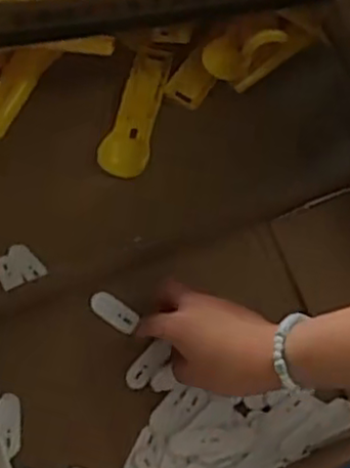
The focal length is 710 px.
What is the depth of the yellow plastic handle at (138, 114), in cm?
76.3
